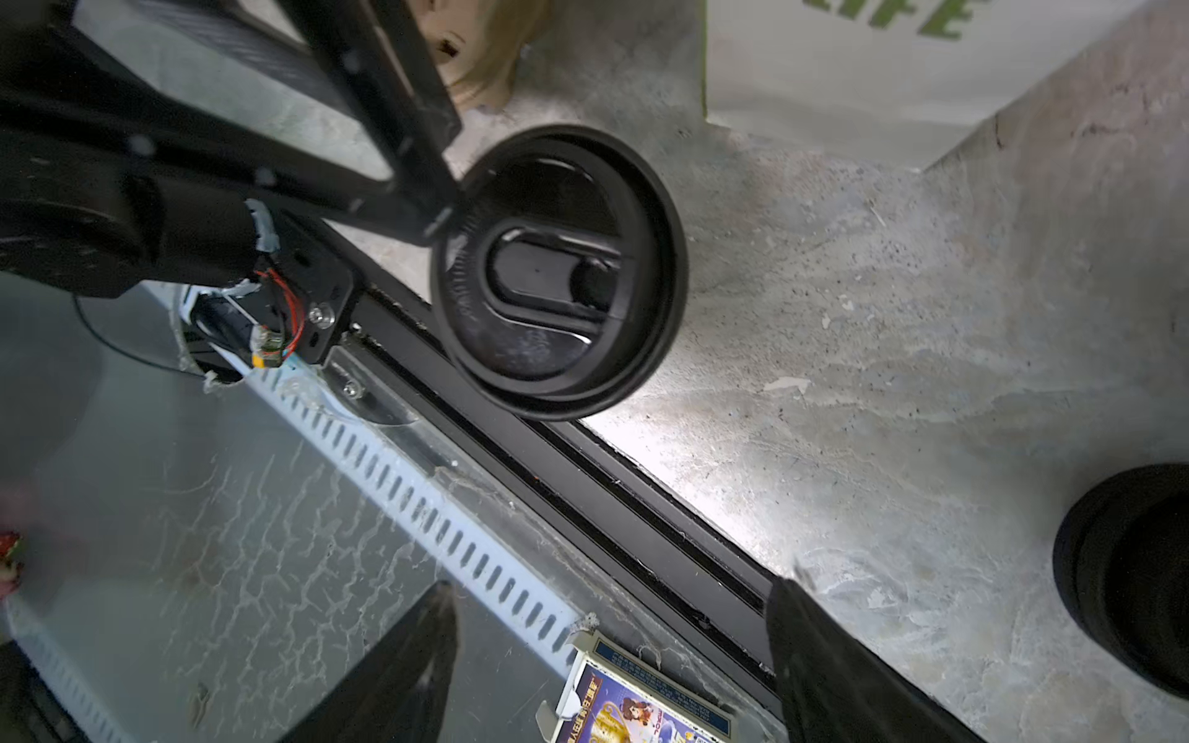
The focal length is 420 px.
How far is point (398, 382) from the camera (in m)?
0.28
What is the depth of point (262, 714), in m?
0.33
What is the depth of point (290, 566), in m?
0.31
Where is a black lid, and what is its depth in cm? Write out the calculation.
Pixel: (559, 269)
Edges: (505, 406), (617, 142)
Apparent size = √((617 - 505)² + (406 - 142)²) = 287 px
Real size ≈ 8.2 cm
Distance = focal length × real size / apparent size = 420 × 8.2 / 287 = 12.0 cm
